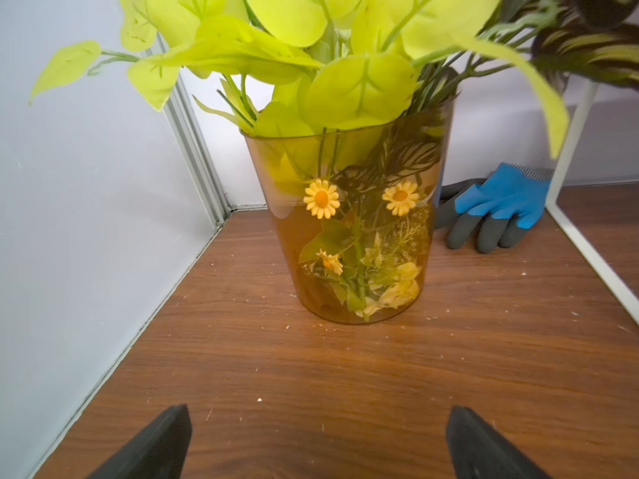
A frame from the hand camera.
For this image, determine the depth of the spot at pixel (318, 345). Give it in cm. 24.4 cm
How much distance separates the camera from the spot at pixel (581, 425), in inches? 6.6 in
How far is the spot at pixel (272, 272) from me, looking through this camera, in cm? 34.3 cm
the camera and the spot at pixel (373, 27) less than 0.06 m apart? no
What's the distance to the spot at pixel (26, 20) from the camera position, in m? 0.267 m
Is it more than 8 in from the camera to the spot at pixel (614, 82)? no
